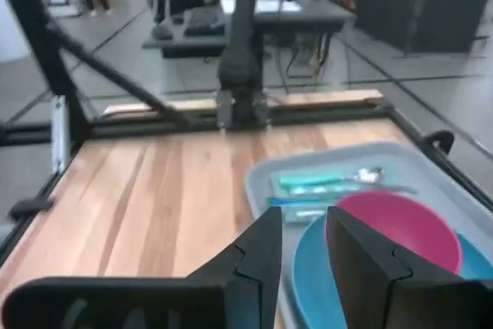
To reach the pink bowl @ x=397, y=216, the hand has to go right.
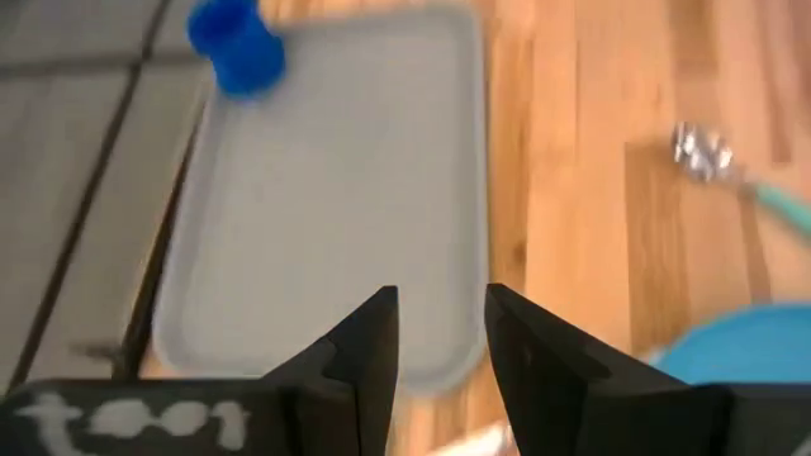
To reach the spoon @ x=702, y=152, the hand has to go right.
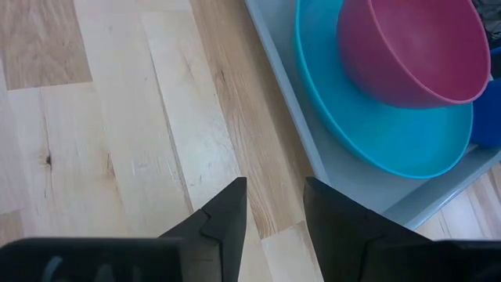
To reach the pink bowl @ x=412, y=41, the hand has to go right.
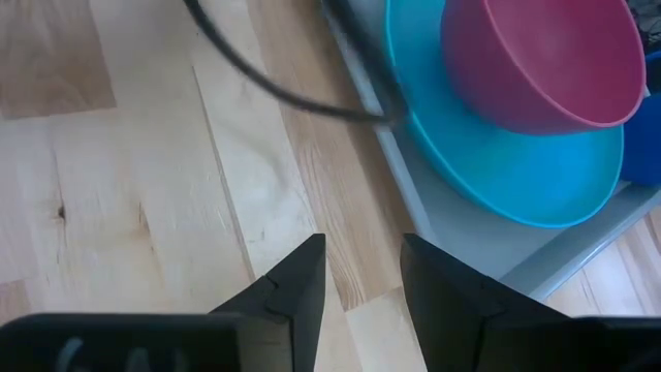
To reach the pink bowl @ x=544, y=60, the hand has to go right.
